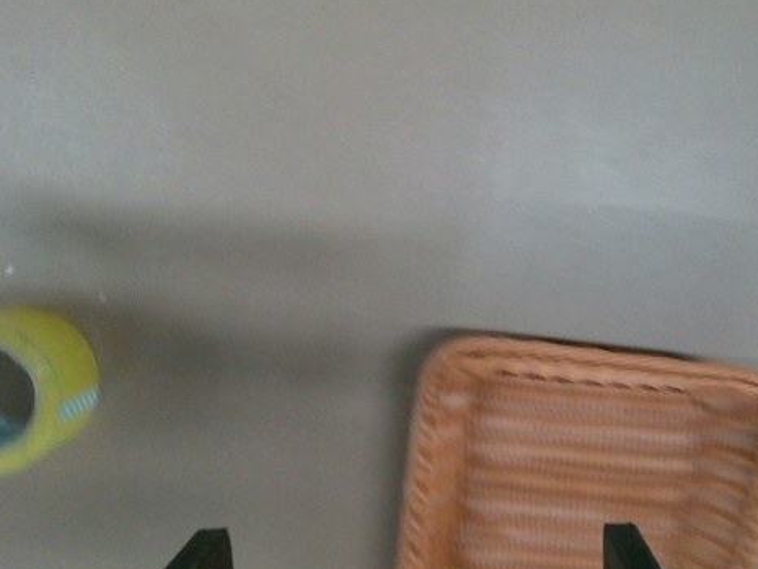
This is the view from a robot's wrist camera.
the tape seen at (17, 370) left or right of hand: left
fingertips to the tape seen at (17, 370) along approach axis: 0.286 metres
